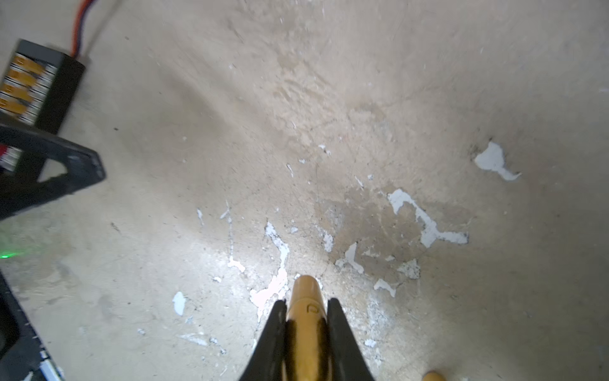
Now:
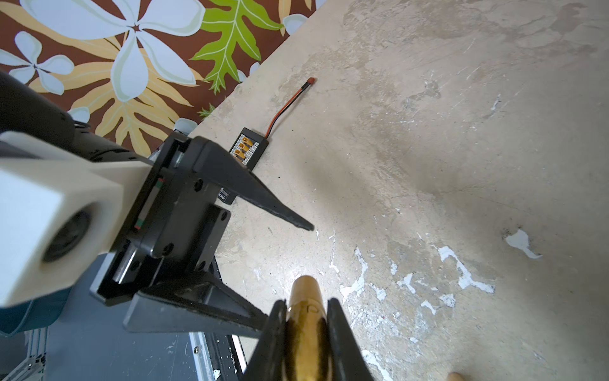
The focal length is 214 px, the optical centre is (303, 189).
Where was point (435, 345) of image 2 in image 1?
[401, 341]
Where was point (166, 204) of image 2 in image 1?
moved
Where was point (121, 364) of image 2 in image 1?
out of view
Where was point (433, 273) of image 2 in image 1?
[385, 235]
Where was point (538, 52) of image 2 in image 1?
out of view
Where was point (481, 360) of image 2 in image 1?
[461, 342]
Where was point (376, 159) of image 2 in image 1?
[279, 69]
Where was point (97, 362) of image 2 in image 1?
out of view
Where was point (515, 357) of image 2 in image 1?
[501, 325]
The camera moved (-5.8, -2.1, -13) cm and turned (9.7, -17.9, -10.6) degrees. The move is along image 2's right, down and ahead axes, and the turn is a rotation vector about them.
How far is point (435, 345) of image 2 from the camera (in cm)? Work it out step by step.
In image 1: (401, 341)
Lens distortion: small, but non-square pixels can throw off triangulation
Depth by eye ≈ 24.0 cm
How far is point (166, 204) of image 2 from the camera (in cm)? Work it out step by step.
In image 1: it moved, so can't triangulate
Depth by eye ≈ 12.4 cm
